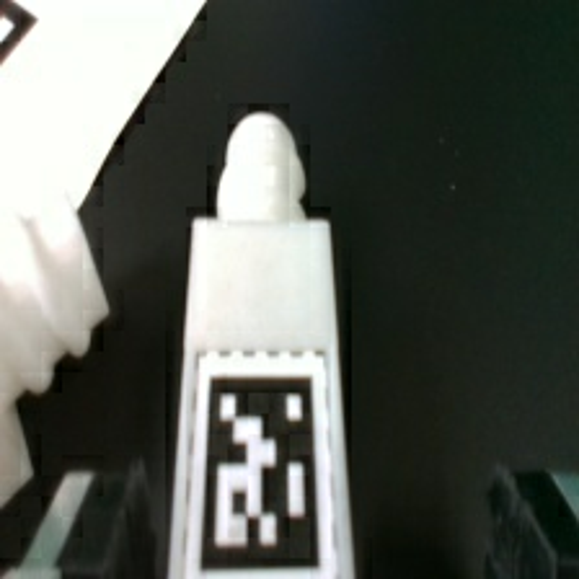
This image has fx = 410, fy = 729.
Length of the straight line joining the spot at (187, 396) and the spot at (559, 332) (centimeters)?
I'd say 11.1 cm.
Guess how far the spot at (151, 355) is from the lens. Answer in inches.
4.4 in, roughly.
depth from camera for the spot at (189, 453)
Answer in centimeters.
About 7.1 cm.
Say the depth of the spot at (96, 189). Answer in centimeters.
The spot at (96, 189) sits about 12.9 cm away.
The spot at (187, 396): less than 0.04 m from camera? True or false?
false
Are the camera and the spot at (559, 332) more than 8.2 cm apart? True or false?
true
